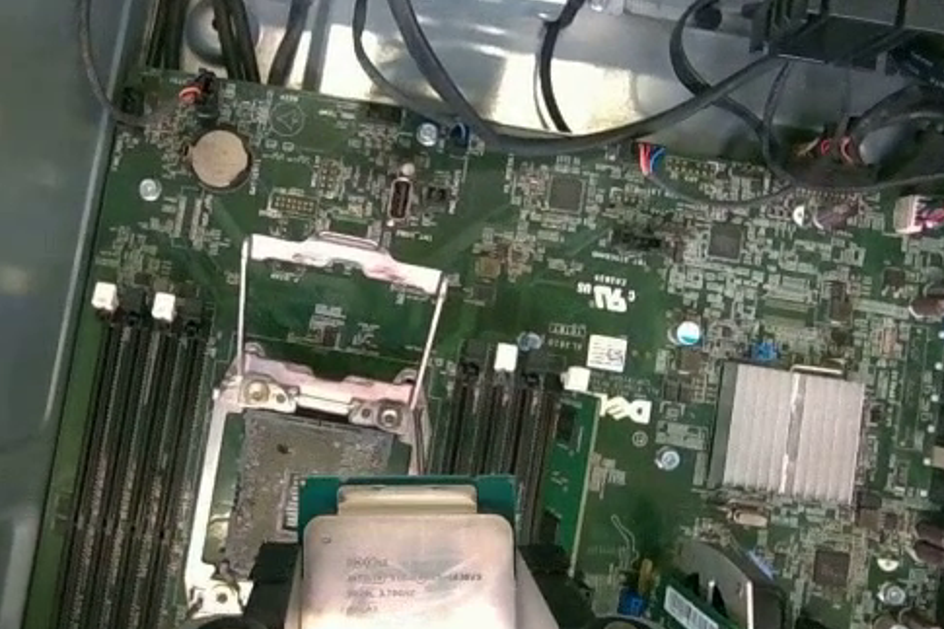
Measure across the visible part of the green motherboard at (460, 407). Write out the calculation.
Actual size ~ 30.1 cm
Edges: (72, 357), (927, 468)
Size in the image = sqrt((927 - 72)**2 + (468 - 357)**2) = 862 px
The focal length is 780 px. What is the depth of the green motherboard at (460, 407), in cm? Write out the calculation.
Distance = focal length * actual size / size in the image = 780 * 30.1 / 862 = 27.2 cm
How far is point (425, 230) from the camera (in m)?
0.274
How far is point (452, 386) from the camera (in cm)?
26.9
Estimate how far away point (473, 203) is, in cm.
27.4
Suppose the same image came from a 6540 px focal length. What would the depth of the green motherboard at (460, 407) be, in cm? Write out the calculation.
Distance = focal length * actual size / size in the image = 6540 * 30.1 / 862 = 228.4 cm
